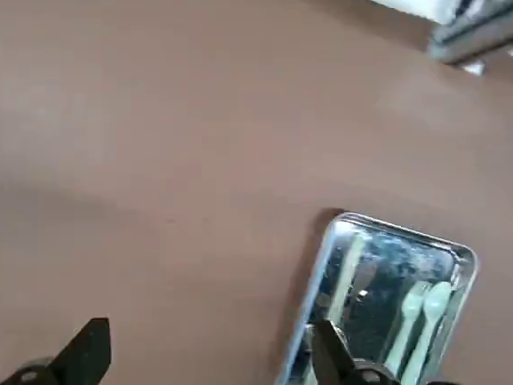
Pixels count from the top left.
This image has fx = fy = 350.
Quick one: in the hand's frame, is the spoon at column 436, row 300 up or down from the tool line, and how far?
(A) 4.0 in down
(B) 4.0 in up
A
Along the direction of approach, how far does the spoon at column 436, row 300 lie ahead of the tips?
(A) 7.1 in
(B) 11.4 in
B
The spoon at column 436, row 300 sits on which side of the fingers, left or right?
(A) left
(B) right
B
